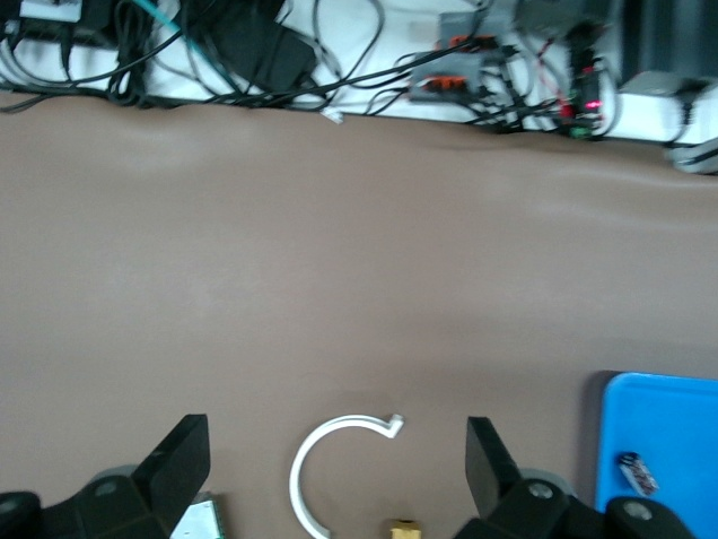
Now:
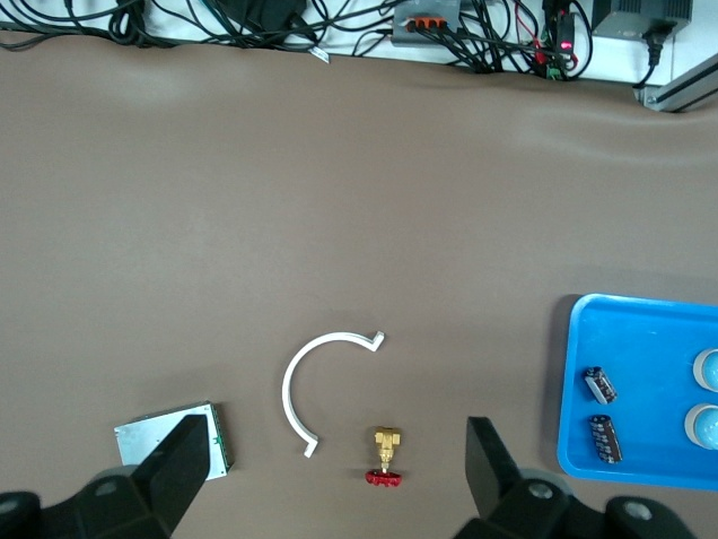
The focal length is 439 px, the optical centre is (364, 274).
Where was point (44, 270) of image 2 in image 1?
[31, 348]
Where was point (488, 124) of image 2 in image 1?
[511, 188]
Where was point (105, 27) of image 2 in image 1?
[104, 87]
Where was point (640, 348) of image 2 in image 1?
[680, 430]
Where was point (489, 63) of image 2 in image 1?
[510, 123]
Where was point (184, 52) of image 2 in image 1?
[186, 113]
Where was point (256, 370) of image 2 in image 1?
[261, 457]
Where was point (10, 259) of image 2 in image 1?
out of view
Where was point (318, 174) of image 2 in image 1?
[330, 242]
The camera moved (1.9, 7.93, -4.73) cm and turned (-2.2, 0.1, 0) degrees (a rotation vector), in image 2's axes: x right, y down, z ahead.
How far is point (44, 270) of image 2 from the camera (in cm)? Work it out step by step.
In image 1: (31, 348)
Lens distortion: small
Corrected for the turn = (31, 348) rotated by (2.2, -0.1, 0) degrees = (32, 331)
Parallax in y = 331 - 270 = 61 px
Pixels from centre = 331 - 274 = 57 px
Depth = (focal length * move down - pixels from centre * move ahead) / parallax = (439 * 7.93 - 57 * (-4.73)) / 61 = (3481.27 - (-269.61)) / 61 = 3750.88 / 61 = 61.5 cm
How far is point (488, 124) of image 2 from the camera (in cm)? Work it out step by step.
In image 1: (511, 188)
Lens distortion: small
Corrected for the turn = (511, 188) rotated by (2.2, -0.1, 0) degrees = (511, 170)
Parallax in y = 170 - 124 = 46 px
Pixels from centre = 170 - 274 = -104 px
Depth = (focal length * move down - pixels from centre * move ahead) / parallax = (439 * 7.93 - (-104) * (-4.73)) / 46 = (3481.27 - 491.92) / 46 = 2989.35 / 46 = 65.0 cm
